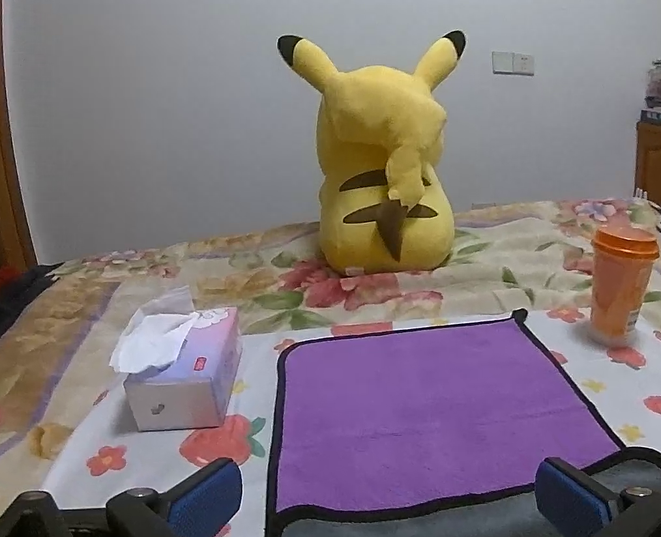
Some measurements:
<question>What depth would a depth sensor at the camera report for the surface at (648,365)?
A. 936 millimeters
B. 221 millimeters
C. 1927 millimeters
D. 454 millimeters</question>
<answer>D.</answer>
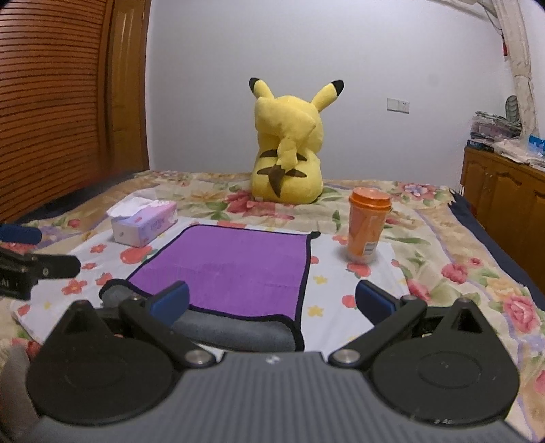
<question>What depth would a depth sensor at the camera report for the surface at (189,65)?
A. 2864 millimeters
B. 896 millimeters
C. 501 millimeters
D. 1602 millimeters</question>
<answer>D.</answer>
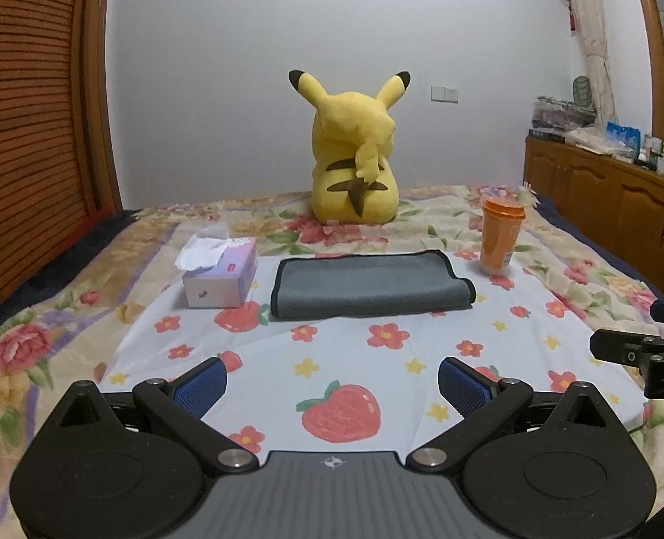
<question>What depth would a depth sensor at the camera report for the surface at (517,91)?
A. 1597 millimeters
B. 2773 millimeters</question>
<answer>A.</answer>
